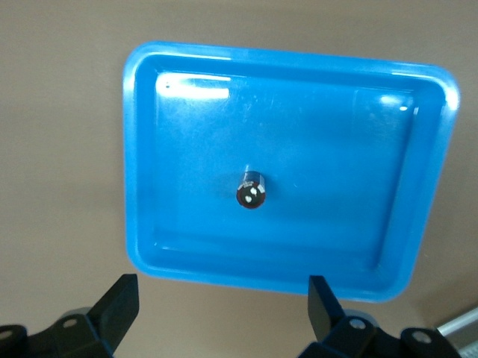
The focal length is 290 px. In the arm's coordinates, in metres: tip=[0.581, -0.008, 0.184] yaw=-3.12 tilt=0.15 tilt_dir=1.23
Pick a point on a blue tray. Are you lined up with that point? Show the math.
Blue tray: pixel (344, 136)
Where the gripper would land: (240, 198)
Offset right in the picture ~ 0.117 m
Offset up in the picture ~ 0.072 m
Picture right, in the arm's axes = (cos(yaw), sin(yaw)) = (cos(-3.12), sin(-3.12)) = (-1.000, -0.022)
Picture up, in the arm's axes = (-sin(yaw), cos(yaw)) = (0.022, -1.000)
Move = offset right * picture right + offset up * picture up = 0.117 * (-1.000, -0.022) + 0.072 * (0.022, -1.000) = (-0.115, -0.075) m
Target = tip + move = (0.581, -0.008) + (-0.115, -0.075) = (0.466, -0.083) m
Distance to move = sqrt((-0.115)**2 + (-0.075)**2) = 0.137 m
Lined up (within 0.02 m)? 0.137 >= 0.02, so no
